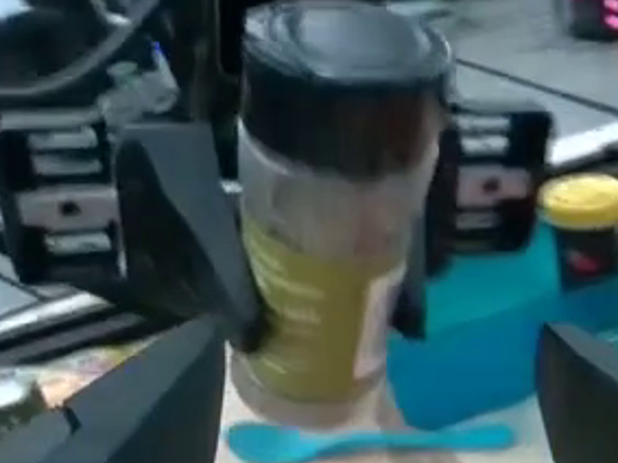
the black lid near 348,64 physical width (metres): 0.040
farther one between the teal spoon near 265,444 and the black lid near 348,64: teal spoon
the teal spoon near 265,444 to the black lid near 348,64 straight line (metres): 0.353
